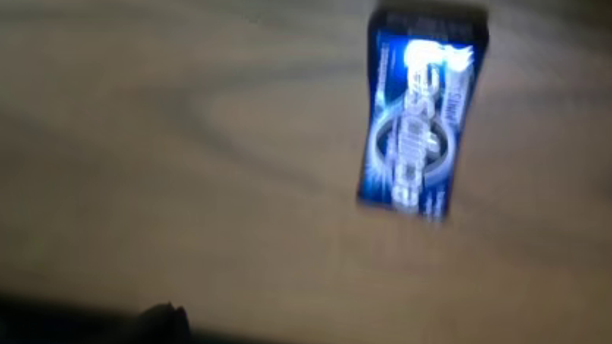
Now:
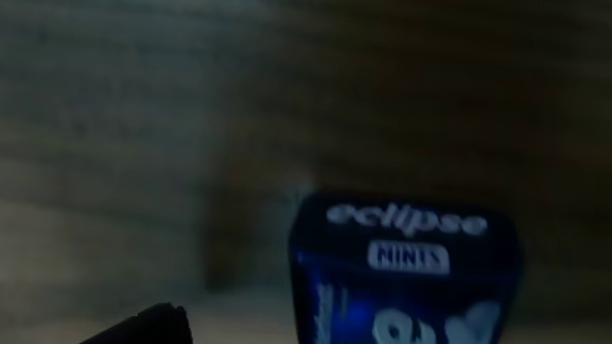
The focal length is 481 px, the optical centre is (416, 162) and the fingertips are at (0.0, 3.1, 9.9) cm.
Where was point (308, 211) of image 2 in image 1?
[378, 15]
